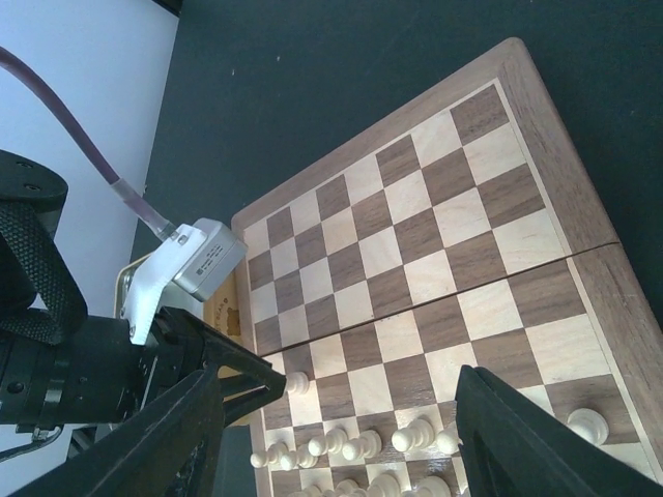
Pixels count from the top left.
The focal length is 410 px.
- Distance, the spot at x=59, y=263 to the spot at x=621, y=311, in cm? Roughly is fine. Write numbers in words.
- Twenty-six centimetres.
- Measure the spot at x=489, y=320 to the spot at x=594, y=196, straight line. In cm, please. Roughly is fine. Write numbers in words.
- Eight centimetres.
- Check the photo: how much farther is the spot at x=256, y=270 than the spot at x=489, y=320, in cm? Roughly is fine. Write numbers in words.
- Fourteen centimetres.
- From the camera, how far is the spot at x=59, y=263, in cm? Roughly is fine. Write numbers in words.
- Eighteen centimetres.
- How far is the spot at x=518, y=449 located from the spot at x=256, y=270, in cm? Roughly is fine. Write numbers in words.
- Thirty-two centimetres.
